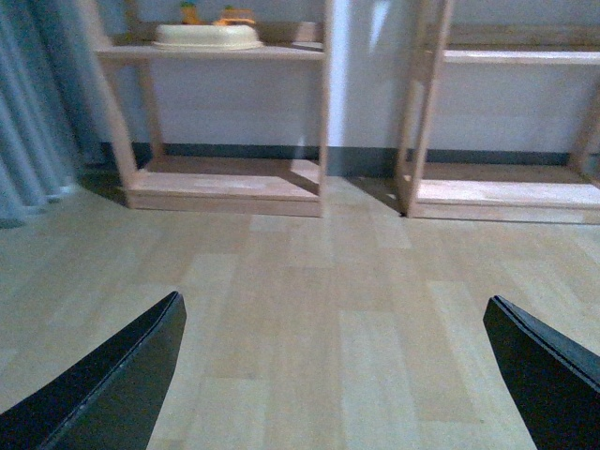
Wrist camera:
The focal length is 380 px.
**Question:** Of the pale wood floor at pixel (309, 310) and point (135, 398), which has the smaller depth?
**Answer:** point (135, 398)

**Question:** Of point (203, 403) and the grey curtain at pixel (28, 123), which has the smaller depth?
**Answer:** point (203, 403)

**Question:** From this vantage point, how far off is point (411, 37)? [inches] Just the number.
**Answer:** 44.3

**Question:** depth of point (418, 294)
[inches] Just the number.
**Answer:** 33.8

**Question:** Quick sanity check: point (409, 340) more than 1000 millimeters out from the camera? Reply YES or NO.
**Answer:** NO

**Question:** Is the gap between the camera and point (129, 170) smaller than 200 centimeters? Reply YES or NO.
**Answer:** YES

